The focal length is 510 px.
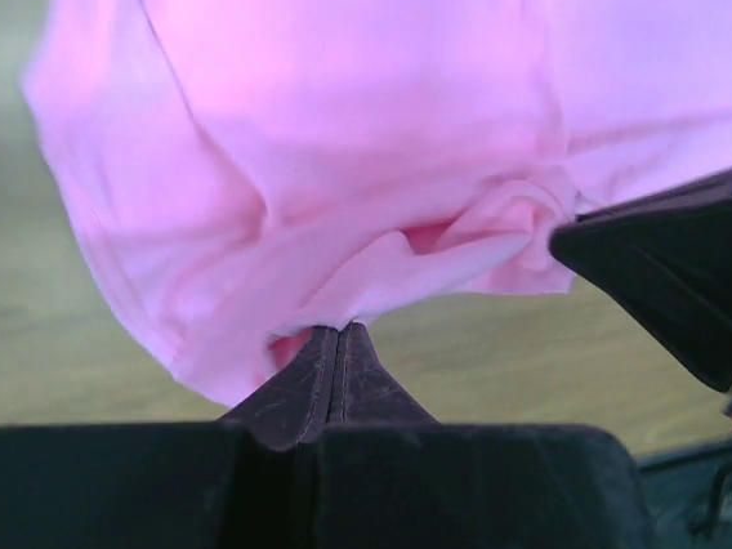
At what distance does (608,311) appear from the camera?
33.3 cm

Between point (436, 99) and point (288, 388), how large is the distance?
19.9cm

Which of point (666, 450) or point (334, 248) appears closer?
point (334, 248)

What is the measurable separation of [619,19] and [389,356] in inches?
8.78

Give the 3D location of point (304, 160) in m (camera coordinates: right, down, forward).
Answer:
(-0.030, -0.056, 0.248)

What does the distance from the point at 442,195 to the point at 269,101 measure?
0.098m

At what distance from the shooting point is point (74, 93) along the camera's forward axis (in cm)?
21.6

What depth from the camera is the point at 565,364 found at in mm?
337

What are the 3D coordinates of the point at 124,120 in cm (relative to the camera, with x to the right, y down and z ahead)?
(-10.8, -6.9, 22.2)

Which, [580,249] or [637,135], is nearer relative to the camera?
[580,249]

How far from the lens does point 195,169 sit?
23.8 cm

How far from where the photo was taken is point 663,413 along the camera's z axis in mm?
378

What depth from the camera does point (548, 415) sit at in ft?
1.144

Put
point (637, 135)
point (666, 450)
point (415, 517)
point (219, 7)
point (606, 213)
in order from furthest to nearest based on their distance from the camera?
point (666, 450), point (637, 135), point (219, 7), point (606, 213), point (415, 517)

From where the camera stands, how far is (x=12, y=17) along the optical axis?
20.4 centimetres

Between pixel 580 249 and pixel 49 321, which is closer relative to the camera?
pixel 580 249

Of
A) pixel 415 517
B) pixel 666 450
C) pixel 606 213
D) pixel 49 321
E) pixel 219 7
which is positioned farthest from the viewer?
pixel 666 450

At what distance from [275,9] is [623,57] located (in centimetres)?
18.8

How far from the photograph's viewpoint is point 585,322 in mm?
330

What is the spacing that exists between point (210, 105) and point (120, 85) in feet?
0.126

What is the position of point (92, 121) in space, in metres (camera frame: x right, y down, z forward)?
(-0.121, -0.067, 0.220)

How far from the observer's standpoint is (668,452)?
0.394 metres

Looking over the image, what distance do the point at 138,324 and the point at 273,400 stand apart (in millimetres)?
196
